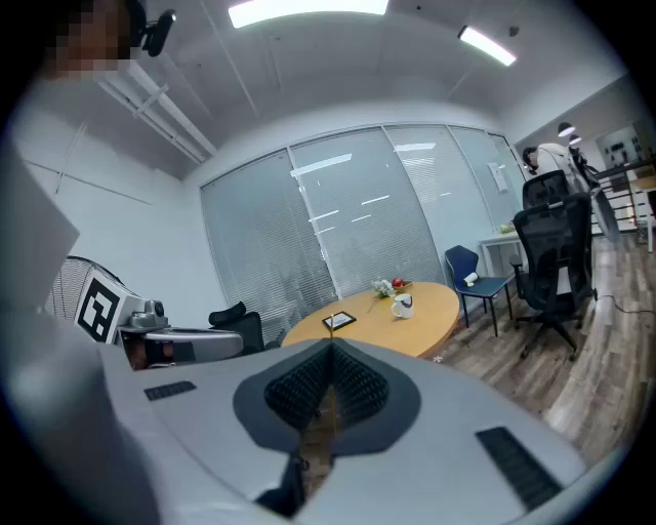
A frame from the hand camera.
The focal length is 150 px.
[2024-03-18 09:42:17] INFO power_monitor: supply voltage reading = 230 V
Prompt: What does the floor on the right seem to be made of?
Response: Wood or wood-look planks

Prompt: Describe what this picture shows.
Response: A fisheye view of an office with a round table holding a few small items, several chairs, blinds behind glass panels, and a person bending over in the background.

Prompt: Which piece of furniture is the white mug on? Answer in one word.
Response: Table

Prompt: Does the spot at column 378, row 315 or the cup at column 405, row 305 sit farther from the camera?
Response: the spot at column 378, row 315

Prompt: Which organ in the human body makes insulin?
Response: The pancreas

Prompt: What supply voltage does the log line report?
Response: The log line reports a supply voltage of 230 V.

